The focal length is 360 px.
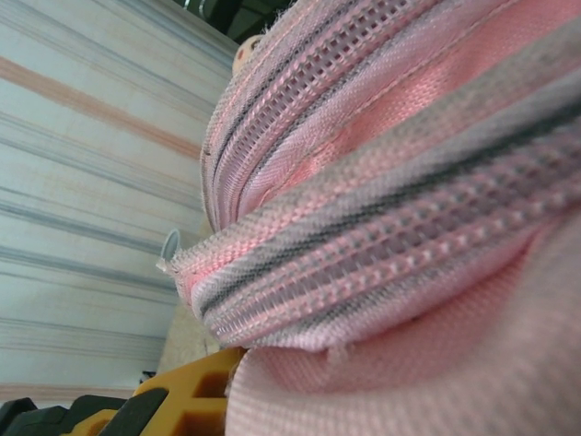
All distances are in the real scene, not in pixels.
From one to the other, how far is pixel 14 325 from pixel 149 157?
1.250 ft

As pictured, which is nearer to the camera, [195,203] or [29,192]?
[29,192]

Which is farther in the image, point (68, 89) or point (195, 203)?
point (195, 203)

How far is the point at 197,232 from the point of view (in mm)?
802

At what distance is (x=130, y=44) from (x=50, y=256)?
0.43 meters

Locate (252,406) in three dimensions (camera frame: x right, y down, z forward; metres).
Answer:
(-0.006, 0.030, 0.058)

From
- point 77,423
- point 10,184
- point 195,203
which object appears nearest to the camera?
point 77,423

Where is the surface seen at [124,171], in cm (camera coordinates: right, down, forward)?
(-32.7, -9.1, 71.1)

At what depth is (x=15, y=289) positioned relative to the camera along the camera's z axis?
615 mm

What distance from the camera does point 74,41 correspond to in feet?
2.13

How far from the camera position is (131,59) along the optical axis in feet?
2.33

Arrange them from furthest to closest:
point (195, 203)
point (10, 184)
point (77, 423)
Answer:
point (195, 203)
point (10, 184)
point (77, 423)

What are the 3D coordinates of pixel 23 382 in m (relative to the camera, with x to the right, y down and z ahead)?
(-0.467, 0.288, 0.629)

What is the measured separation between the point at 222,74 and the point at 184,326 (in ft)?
1.81

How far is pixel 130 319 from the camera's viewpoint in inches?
28.67

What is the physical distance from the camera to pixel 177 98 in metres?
0.77

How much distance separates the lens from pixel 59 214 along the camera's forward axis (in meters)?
0.65

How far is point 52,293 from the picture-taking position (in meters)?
0.65

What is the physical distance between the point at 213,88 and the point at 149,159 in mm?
218

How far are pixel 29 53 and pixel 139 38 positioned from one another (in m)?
0.19

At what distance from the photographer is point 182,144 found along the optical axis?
0.78 metres

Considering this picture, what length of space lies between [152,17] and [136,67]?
0.11m

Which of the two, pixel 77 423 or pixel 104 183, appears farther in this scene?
pixel 104 183
